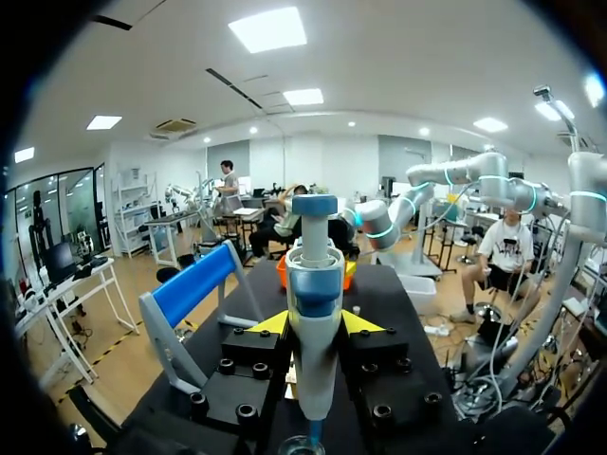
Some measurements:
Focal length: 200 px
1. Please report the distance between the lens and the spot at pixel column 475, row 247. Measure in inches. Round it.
122 in
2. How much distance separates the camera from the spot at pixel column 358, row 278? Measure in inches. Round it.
34 in
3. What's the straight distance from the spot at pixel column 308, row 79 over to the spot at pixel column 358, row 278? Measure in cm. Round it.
269 cm
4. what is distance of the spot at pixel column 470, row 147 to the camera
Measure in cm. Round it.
426 cm
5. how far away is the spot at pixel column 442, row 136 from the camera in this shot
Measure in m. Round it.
4.03 m
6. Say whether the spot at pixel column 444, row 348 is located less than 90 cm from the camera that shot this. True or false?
False
